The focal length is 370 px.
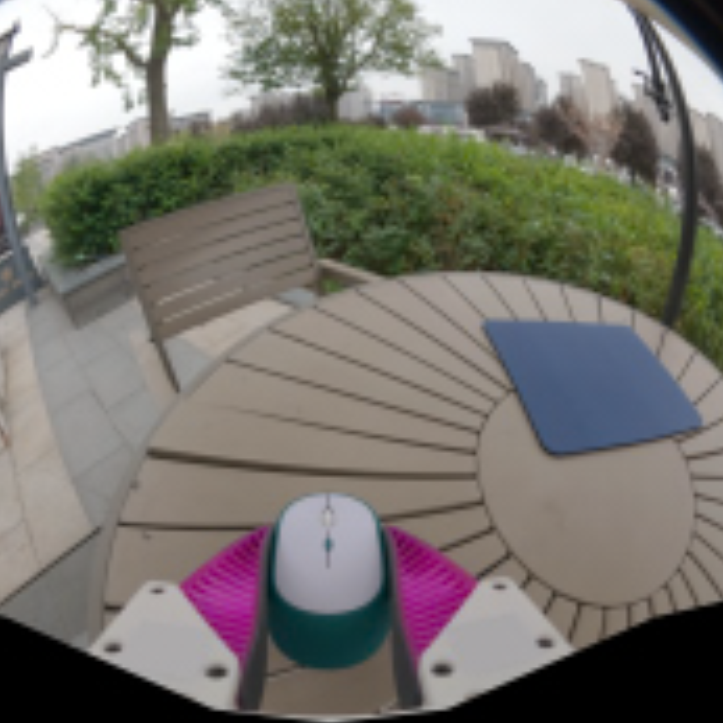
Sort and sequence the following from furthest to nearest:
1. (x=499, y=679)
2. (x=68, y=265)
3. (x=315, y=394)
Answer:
(x=68, y=265), (x=315, y=394), (x=499, y=679)

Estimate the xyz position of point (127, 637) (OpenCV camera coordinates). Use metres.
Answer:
(-0.056, 0.067, 0.055)

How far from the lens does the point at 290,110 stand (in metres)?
4.544

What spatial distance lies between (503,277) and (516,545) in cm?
45.2

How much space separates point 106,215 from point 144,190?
37.1cm

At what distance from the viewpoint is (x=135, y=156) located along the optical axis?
7.157ft

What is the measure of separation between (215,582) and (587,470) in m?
0.271

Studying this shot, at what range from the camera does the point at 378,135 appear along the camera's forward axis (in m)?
2.605

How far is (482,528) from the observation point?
0.209 meters

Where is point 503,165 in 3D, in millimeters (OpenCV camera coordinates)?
(1061, -1450, 2246)

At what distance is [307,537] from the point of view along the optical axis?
122mm

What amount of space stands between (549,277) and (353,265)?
1203 millimetres

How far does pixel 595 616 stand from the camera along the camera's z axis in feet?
0.471

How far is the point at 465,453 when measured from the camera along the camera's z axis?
26.3 cm

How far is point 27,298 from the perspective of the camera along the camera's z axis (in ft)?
8.932

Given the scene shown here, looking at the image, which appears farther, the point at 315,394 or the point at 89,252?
the point at 89,252

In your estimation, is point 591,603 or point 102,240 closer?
point 591,603

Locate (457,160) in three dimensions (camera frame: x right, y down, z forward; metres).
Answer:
(0.719, -1.462, 2.300)

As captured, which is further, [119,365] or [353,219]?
[353,219]

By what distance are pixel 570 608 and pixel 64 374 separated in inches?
94.22

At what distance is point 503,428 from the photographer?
0.930 ft

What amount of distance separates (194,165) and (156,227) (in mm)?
2561

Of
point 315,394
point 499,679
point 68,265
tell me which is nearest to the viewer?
point 499,679
